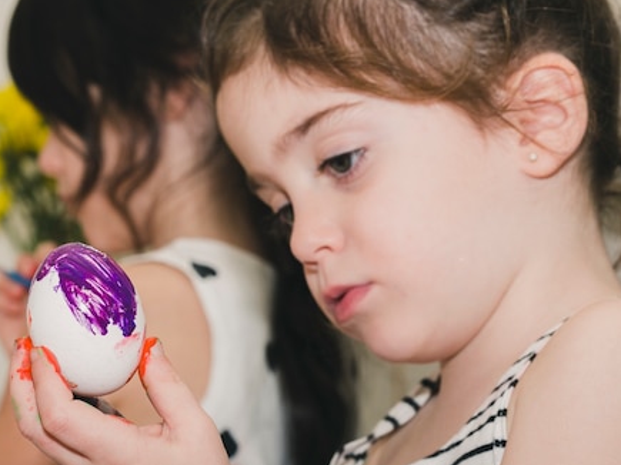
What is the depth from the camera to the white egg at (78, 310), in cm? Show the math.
Edges: (82, 243), (82, 396)
Actual size across the view ≈ 8.3 cm
Size in the image = 396 - 243 = 153 px
Focal length ≈ 1110 px
Depth = focal length * actual size / size in the image = 1110 * 8.3 / 153 = 60.2 cm
